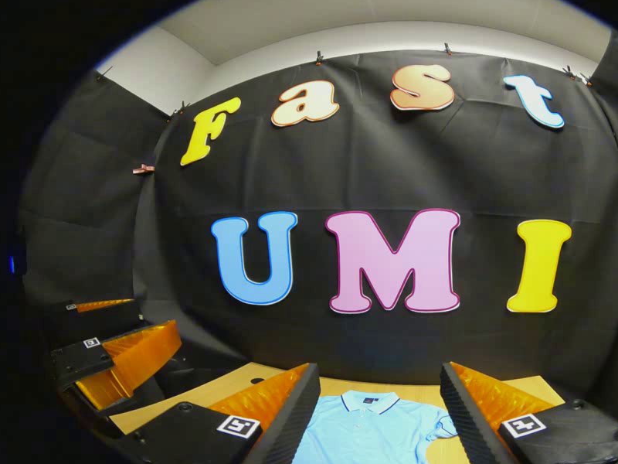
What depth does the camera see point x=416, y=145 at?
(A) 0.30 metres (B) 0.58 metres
B
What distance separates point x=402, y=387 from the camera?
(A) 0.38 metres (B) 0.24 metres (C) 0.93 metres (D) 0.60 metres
D
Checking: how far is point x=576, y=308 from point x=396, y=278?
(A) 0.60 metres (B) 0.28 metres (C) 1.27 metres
A
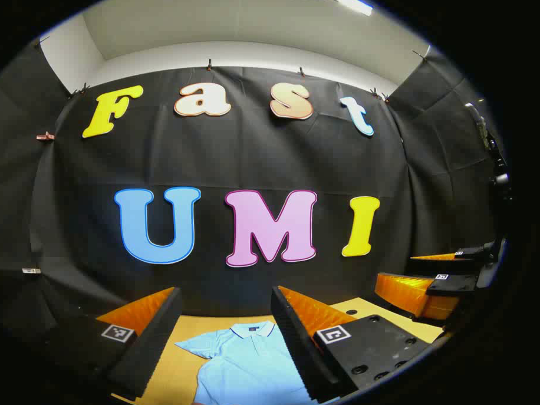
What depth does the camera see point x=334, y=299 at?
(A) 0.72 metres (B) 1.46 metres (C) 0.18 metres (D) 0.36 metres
A
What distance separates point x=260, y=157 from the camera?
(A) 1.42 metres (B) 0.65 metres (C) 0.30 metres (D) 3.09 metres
B
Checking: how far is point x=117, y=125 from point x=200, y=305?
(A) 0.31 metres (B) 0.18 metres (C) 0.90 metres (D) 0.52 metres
C
